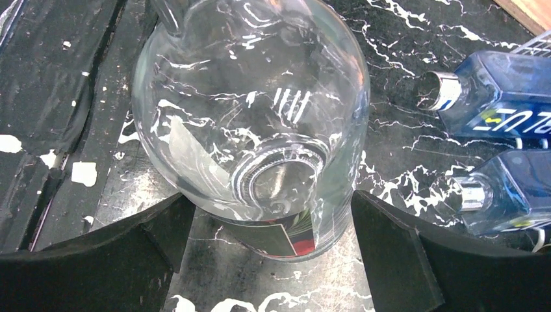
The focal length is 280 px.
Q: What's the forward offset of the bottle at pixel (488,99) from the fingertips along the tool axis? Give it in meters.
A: 0.102 meters
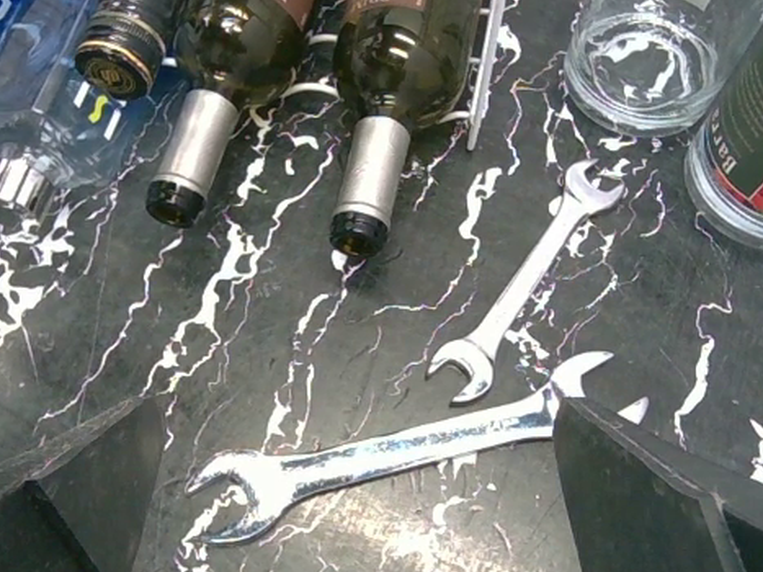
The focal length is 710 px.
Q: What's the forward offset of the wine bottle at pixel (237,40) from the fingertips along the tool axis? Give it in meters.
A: 0.267 meters
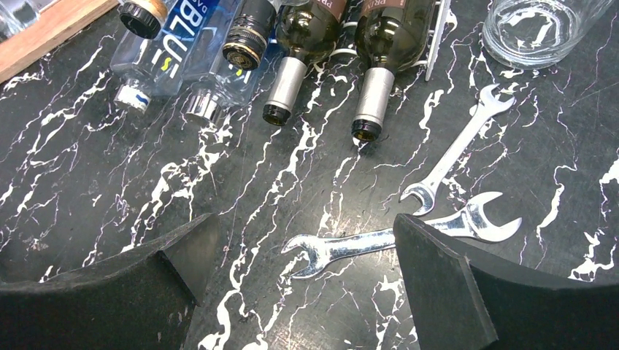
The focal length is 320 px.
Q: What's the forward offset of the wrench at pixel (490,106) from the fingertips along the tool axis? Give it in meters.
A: 0.191 meters
